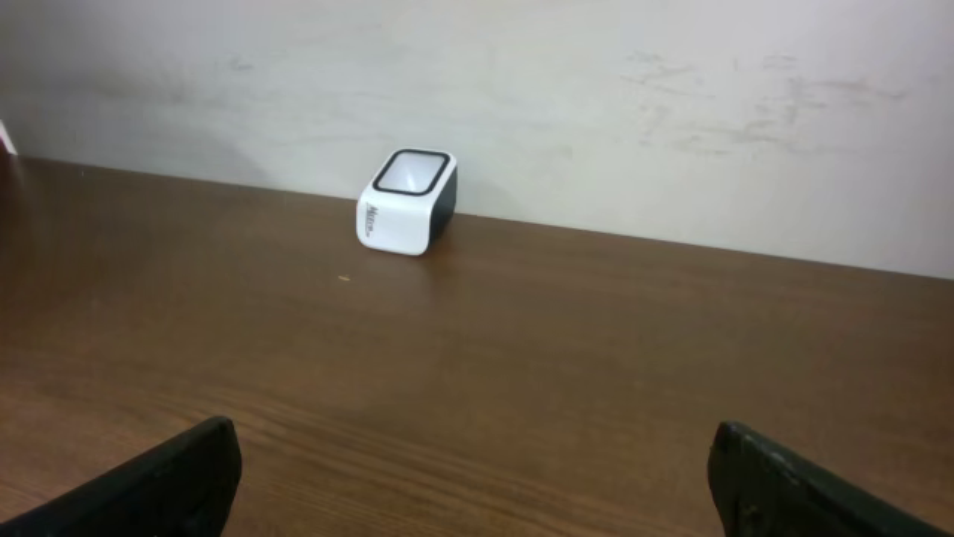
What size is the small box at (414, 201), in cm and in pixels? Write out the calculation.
Actual span ≈ 11.2 cm
Edge pixels: (360, 194), (453, 207)
Apparent span = √((453 - 360)² + (207 - 194)²) = 94 px
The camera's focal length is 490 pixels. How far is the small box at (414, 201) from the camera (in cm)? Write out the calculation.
Depth = focal length × actual span / apparent span = 490 × 11.2 / 94 = 58.4 cm
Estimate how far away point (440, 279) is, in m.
0.503
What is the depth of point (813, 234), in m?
0.543
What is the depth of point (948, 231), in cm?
50.4
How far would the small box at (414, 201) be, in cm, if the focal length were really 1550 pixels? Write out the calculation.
Depth = focal length × actual span / apparent span = 1550 × 11.2 / 94 = 184.7 cm
